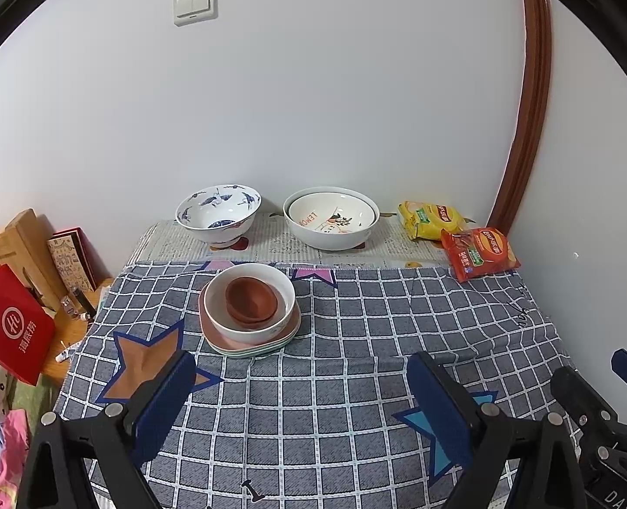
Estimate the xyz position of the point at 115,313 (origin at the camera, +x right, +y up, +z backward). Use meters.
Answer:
(-0.357, -0.099, -0.377)

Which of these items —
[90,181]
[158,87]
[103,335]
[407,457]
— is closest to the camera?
[407,457]

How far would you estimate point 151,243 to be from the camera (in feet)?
1.780

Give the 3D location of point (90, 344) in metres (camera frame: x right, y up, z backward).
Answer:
(-0.365, -0.139, -0.305)

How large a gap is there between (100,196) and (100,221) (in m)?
0.083

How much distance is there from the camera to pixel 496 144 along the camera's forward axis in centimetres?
56.2

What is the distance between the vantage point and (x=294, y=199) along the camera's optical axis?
57.8 cm

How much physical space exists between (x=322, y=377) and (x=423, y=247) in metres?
0.382

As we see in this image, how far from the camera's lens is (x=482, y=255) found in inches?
18.59

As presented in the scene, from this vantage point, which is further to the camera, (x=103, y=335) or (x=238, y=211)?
(x=238, y=211)

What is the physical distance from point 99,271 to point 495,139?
127.0cm

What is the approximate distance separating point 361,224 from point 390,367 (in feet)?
1.063

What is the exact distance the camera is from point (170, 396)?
78 millimetres

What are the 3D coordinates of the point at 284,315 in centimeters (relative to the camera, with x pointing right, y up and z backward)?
(-4.0, -8.2, -35.6)

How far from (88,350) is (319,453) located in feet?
1.260

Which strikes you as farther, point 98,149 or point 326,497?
point 98,149

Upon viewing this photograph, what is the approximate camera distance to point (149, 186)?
1.846ft

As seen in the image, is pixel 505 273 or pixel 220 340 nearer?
pixel 220 340

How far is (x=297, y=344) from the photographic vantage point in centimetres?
36.4

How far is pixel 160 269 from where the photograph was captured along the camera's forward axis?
471 mm

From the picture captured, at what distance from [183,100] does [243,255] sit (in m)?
0.369

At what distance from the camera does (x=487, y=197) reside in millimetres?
665

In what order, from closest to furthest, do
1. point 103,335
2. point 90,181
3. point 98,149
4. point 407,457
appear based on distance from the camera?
point 407,457, point 103,335, point 98,149, point 90,181
